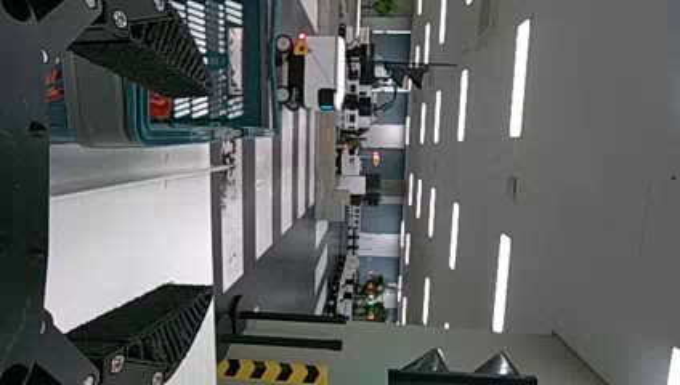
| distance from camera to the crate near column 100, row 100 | 20 centimeters |
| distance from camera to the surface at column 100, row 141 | 20 centimeters |
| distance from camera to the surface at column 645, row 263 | 205 centimeters |
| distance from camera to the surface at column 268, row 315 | 279 centimeters |
